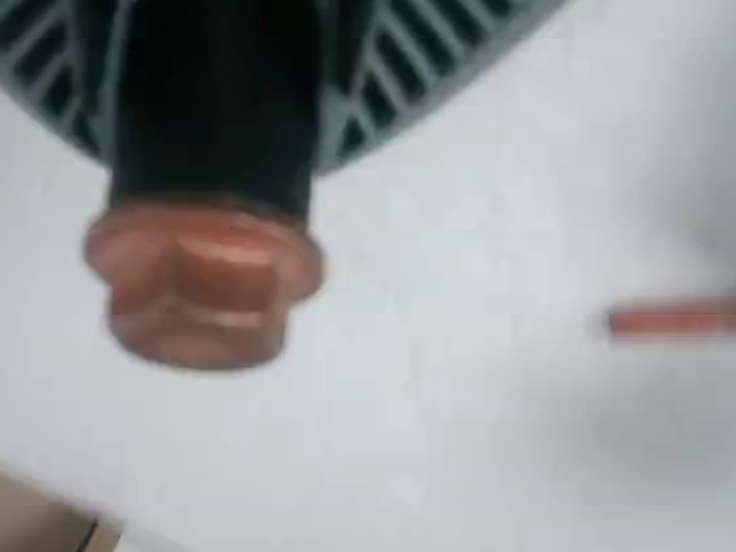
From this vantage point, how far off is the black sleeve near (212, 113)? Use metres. About 0.076 metres.
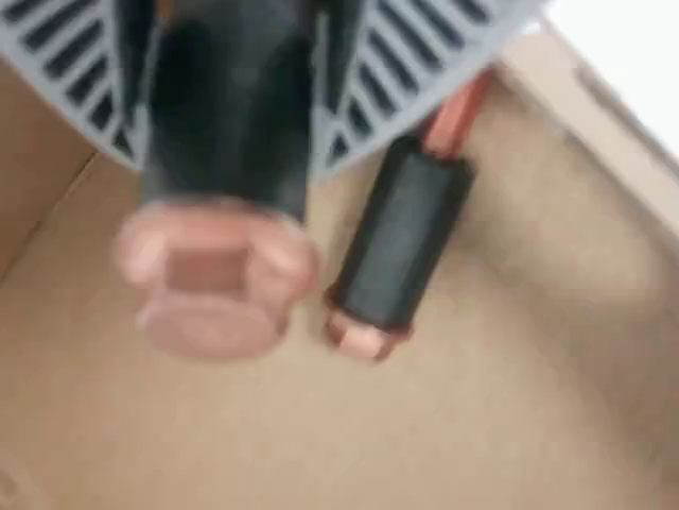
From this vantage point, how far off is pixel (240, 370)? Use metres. About 0.155 metres.
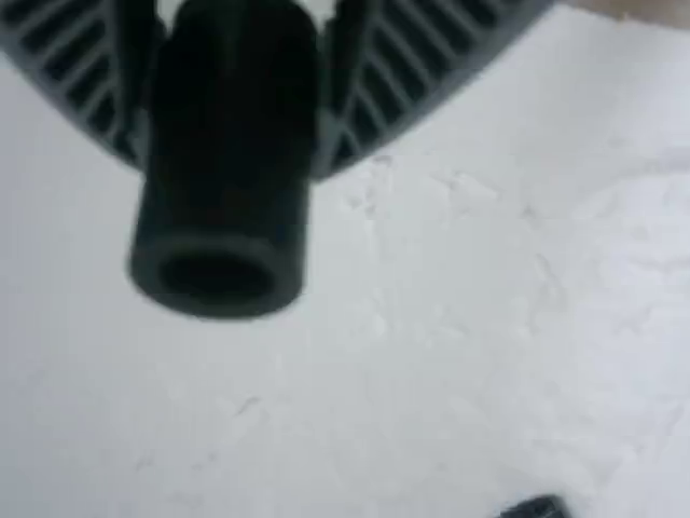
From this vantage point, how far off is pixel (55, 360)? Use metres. About 0.249 metres.
